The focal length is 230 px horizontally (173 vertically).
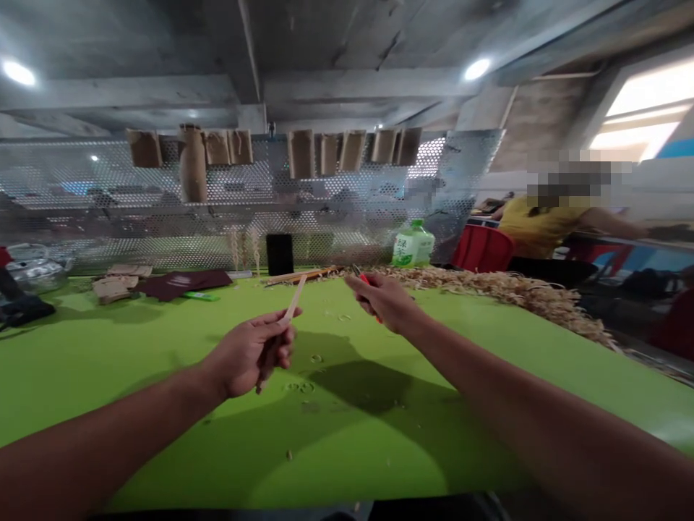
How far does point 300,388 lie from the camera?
0.988 ft

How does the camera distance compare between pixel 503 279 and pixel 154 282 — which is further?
pixel 503 279

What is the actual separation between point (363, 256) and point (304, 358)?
2.072 feet

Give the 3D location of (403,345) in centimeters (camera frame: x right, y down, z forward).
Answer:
(9.0, 19.0, 42.8)

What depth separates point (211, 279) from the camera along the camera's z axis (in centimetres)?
58.3

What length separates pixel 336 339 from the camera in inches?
16.57

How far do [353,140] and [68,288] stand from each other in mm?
983

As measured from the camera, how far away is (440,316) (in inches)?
22.20

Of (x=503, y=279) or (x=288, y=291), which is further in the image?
(x=503, y=279)

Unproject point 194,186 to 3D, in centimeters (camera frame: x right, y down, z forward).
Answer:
(-37.1, -24.8, 49.8)

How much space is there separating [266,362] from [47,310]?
0.570 meters

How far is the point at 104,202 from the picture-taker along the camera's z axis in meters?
3.783

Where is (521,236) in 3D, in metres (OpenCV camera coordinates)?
(1.020, -0.189, 1.800)

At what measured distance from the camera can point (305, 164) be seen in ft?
2.010

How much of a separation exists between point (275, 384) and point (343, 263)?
585 millimetres

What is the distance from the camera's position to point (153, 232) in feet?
6.515

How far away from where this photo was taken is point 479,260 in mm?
1923

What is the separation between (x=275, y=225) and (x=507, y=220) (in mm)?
1493

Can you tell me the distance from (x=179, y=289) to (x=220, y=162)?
45.3 centimetres

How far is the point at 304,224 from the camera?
154.1 centimetres
